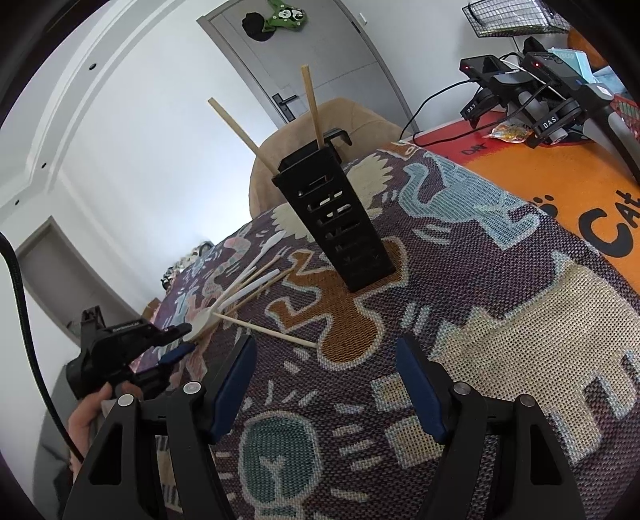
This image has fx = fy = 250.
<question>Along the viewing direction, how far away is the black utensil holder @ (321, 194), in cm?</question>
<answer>16.6 centimetres</answer>
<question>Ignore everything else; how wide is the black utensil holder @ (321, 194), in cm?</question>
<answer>4.3 centimetres</answer>
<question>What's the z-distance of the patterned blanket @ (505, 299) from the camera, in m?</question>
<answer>0.130 metres</answer>
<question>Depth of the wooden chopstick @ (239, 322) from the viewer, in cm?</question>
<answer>28.0 centimetres</answer>
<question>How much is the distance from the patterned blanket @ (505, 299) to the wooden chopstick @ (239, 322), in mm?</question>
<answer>270 millimetres</answer>
